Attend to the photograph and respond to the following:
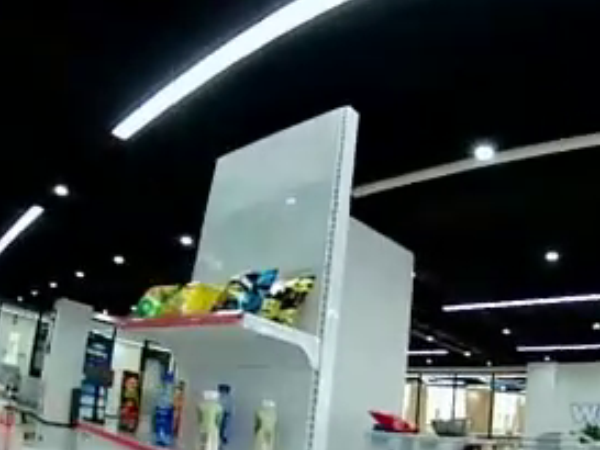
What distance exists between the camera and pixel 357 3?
1.778m

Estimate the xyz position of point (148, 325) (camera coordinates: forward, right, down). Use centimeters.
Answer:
(136.6, -47.6, 30.1)

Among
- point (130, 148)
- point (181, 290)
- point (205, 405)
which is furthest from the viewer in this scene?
point (130, 148)

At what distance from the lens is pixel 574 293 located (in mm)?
4451

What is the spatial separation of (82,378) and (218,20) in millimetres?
7114

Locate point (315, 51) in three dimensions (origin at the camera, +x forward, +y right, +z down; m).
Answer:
(2.531, 0.074, -1.002)

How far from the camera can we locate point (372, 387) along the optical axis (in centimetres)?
320.3

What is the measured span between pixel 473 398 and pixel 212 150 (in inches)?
180.27

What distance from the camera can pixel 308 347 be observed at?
1230mm

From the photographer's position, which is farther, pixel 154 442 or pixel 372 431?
pixel 372 431

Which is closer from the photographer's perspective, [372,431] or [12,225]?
[372,431]

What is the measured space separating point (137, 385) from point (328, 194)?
2.876 feet

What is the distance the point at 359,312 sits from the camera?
10.842 ft

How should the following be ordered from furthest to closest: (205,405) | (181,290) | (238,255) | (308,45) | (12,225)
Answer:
(12,225)
(308,45)
(238,255)
(181,290)
(205,405)

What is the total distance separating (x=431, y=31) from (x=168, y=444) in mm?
2233

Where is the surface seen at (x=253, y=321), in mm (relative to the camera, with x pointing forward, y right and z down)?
(1107, -113, 233)

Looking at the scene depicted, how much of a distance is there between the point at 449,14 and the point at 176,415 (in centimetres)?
215.5

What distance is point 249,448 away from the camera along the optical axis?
121.8 cm

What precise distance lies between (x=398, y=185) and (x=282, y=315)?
7.568 feet

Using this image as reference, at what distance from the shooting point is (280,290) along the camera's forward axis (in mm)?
1291

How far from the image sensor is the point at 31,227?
4.947 m

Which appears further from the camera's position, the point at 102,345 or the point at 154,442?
the point at 102,345

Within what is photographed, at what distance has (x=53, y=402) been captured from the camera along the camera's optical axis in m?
6.779
